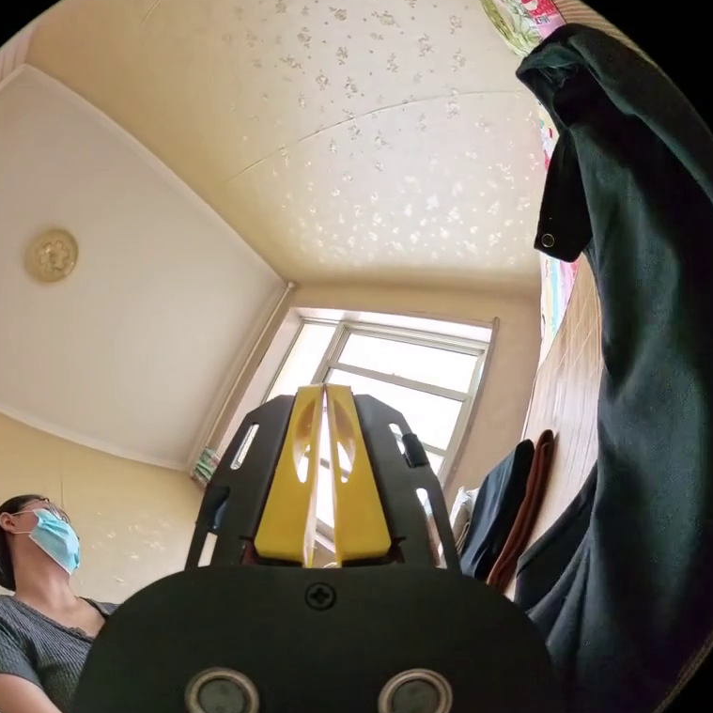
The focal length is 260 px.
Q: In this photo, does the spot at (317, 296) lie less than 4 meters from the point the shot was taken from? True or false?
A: True.
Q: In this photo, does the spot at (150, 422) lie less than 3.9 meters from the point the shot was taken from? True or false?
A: True.
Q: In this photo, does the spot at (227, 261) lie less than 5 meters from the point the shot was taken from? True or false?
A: True.
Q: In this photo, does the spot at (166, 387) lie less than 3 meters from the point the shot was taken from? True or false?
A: True.
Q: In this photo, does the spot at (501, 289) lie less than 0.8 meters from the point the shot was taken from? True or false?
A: False.
